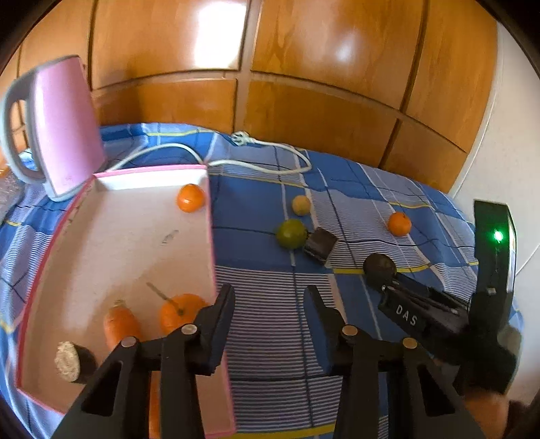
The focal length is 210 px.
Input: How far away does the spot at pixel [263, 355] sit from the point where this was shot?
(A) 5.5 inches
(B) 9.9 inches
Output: A
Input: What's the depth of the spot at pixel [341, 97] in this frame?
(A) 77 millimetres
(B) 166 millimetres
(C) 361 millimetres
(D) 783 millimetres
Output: C
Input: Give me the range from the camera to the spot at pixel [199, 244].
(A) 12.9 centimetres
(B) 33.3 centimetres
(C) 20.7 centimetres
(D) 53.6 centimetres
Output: C
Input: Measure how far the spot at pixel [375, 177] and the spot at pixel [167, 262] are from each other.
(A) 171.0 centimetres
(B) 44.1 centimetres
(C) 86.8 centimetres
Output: B
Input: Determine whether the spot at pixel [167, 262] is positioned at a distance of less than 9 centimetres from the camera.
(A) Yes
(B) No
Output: B
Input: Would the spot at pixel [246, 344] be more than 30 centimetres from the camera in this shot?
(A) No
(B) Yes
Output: A
